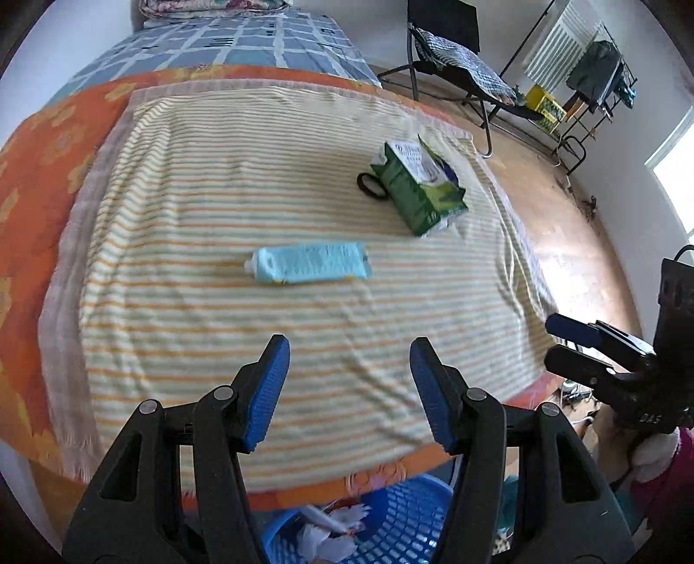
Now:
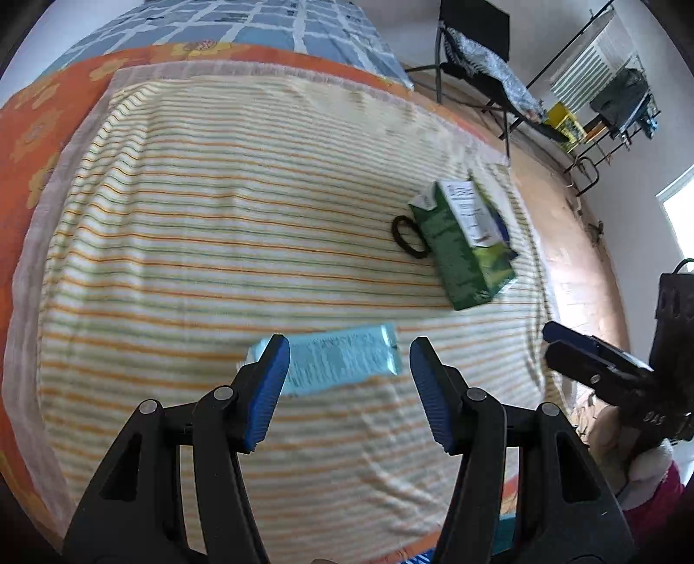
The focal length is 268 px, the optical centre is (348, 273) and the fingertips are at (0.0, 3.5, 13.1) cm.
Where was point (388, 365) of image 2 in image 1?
[360, 268]
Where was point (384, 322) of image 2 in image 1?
[356, 240]
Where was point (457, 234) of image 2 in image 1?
[405, 175]
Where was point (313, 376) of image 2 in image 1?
[299, 270]
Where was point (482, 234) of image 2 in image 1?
[430, 177]
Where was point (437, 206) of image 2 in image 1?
[388, 159]
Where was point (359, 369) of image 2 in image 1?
[336, 268]
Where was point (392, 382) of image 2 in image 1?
[365, 283]
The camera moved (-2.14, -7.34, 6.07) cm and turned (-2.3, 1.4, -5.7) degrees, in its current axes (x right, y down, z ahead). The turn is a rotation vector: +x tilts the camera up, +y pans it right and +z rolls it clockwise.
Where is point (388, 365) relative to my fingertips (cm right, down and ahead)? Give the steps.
Same point in image 1: (360, 268)
Lens distortion: small
Without the rotation = (360, 268) rotated by (2.3, -1.4, 5.7) degrees = (354, 258)
Shift in y = 258 − 365 = -107 px
Pixels from centre = 258 − 273 = -15 px
Depth = (focal length × move down − pixels from centre × move ahead) ÷ shift = (268 × (-7.34) − (-15) × 6.07) ÷ (-107) = (-1967.12 − (-91.05)) ÷ (-107) = -1876.07 ÷ (-107) = 17.5 cm
Right of the camera ≈ 2.8 cm
Down from the camera ≈ 6.3 cm
From the fingertips = (right, down, depth) − fingertips = (2.8, 6.3, 17.5) − (0.0, 3.5, 13.1) = (2.8, 2.8, 4.4) cm
Is that point where the fingertips would close? no
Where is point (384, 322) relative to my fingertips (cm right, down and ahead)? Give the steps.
Same point in image 1: (356, 240)
Lens distortion: small
Without the rotation = (356, 240) rotated by (2.3, -1.4, 5.7) degrees = (353, 230)
Shift in y = 230 − 322 = -92 px
Pixels from centre = 230 − 273 = -43 px
Depth = (focal length × move down − pixels from centre × move ahead) ÷ shift = (268 × (-7.34) − (-43) × 6.07) ÷ (-92) = (-1967.12 − (-261.01)) ÷ (-92) = -1706.11 ÷ (-92) = 18.5 cm
Right of the camera = (x − centre x) × depth ÷ focal length = (384 − 348) × 18.5 ÷ 268 = 2.5 cm
Down from the camera = (y − centre y) × depth ÷ focal length = (322 − 273) × 18.5 ÷ 268 = 3.4 cm
From the fingertips = (right, down, depth) − fingertips = (2.5, 3.4, 18.5) − (0.0, 3.5, 13.1) = (2.5, -0.1, 5.4) cm
Is that point where the fingertips would close? no
